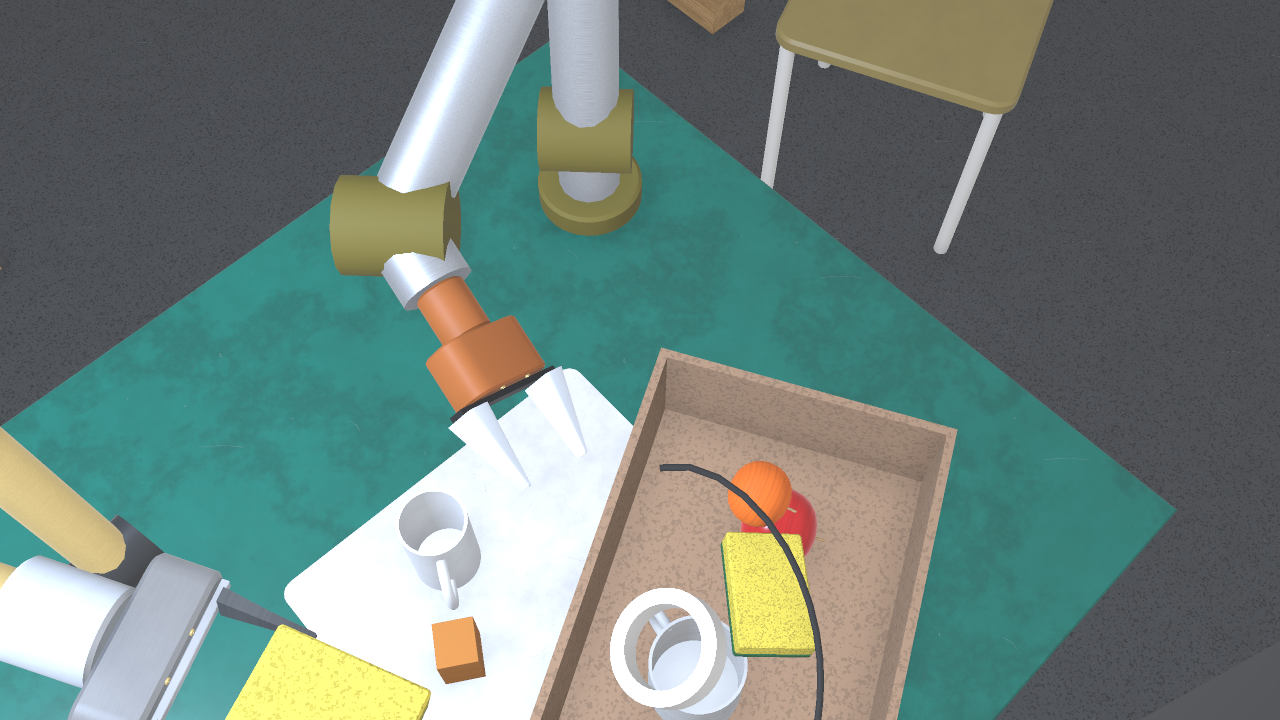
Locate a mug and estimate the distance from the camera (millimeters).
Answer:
[435,532], 1216 millimeters

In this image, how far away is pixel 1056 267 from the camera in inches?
94.38

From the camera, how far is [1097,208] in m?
2.47

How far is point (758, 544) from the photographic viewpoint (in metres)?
1.10

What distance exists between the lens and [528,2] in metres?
1.06

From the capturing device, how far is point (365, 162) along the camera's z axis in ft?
8.29

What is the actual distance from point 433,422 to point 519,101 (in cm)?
45.4

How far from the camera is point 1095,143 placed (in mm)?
2548

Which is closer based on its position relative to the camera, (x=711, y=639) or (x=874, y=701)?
(x=711, y=639)

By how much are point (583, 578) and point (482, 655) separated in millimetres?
158

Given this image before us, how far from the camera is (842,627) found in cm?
117.0

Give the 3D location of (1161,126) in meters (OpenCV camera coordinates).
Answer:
(1.134, -0.508, 2.570)

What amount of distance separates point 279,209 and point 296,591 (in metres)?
1.45

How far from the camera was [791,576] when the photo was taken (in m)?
1.09

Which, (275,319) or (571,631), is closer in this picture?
(571,631)

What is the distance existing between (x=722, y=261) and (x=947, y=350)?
27.5 cm

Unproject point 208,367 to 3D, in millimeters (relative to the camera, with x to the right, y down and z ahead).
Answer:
(-479, 8, 1313)

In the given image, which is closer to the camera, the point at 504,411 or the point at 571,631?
the point at 571,631
